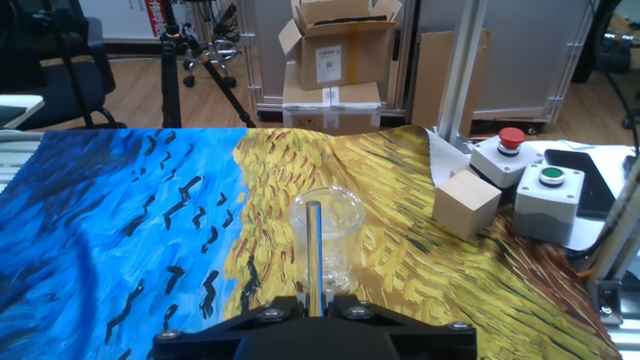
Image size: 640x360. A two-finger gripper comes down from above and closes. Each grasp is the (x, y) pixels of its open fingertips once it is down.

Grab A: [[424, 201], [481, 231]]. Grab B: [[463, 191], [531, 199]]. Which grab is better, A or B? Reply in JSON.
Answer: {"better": "A", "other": "finger_hits_object"}

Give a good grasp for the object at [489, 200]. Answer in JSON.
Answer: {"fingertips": [[430, 202], [499, 209]]}

